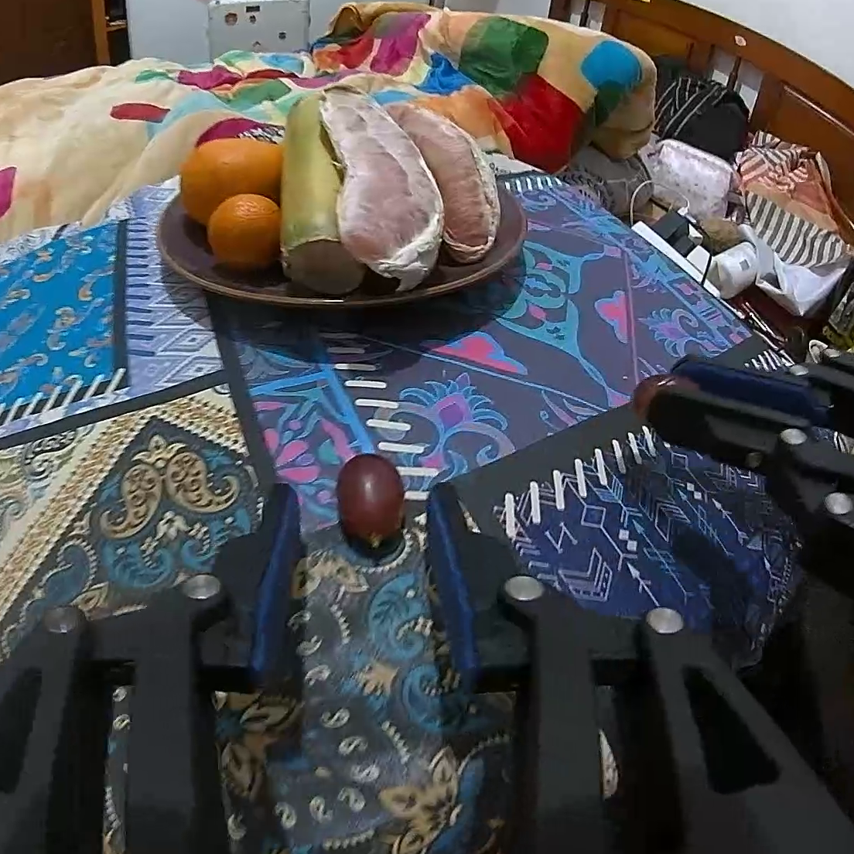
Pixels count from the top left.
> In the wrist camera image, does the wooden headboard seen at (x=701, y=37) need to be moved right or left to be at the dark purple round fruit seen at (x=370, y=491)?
Left.
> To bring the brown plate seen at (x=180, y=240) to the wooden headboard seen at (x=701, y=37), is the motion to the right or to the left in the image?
Right.
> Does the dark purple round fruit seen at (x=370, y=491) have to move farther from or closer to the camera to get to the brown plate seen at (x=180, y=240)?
Farther.
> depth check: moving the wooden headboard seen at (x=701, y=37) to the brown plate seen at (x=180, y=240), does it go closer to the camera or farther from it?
Closer.
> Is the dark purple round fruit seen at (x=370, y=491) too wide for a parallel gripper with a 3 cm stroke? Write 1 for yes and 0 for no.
0
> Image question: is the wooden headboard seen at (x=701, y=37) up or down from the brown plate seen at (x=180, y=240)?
Up.
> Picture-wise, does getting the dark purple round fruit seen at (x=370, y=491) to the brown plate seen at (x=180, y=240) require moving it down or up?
Up.
